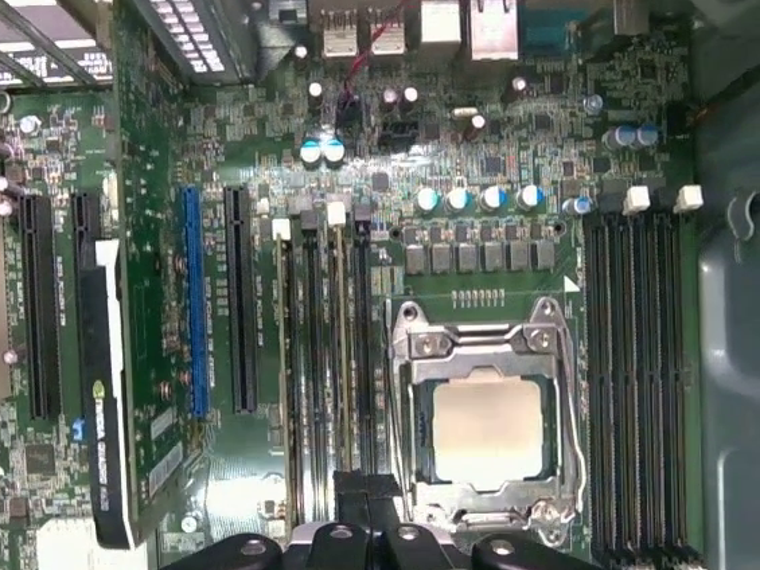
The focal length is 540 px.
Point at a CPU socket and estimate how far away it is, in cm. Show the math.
Location: (486, 405)
Edge pixels: (390, 426), (577, 420)
Apparent span = sqrt((577 - 390)^2 + (426 - 420)^2) = 187 px
True span: about 7.5 cm
Depth = focal length * true span / apparent span = 540 * 7.5 / 187 = 21.7 cm
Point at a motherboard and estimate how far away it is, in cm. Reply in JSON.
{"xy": [199, 301], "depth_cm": 21.5}
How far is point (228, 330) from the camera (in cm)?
21.8
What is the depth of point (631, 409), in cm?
21.5
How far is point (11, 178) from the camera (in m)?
0.213
